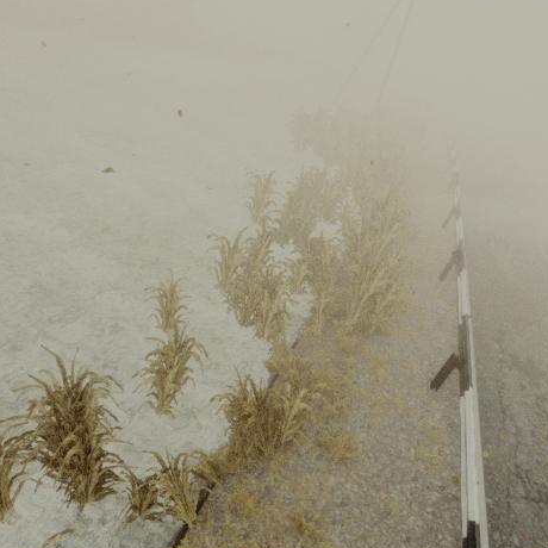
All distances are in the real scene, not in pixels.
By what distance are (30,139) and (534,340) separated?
54.6ft

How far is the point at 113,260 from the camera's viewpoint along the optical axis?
944 centimetres

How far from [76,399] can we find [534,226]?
2086 centimetres

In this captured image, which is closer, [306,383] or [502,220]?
[306,383]

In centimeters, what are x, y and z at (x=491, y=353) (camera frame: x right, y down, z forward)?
(522, 191, 859)

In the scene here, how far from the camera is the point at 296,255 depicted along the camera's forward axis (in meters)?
11.7

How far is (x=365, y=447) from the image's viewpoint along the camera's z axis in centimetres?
579

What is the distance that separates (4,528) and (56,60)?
24.5 m

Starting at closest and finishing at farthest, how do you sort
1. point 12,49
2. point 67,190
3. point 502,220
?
point 67,190 → point 502,220 → point 12,49

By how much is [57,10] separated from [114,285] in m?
27.3

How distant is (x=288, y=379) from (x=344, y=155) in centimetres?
1526

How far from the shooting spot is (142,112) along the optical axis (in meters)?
19.5

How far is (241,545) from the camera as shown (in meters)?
4.28

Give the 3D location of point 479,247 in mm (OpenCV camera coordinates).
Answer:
(7926, -994, 14223)

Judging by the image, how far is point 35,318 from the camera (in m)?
7.34

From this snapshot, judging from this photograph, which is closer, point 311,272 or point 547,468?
point 547,468

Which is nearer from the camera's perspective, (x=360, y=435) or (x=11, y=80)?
(x=360, y=435)

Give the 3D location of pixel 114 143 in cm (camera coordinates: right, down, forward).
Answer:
(-594, -484, 1560)

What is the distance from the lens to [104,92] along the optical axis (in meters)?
20.4

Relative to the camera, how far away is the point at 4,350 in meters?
6.59

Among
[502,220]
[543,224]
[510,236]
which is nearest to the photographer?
[510,236]
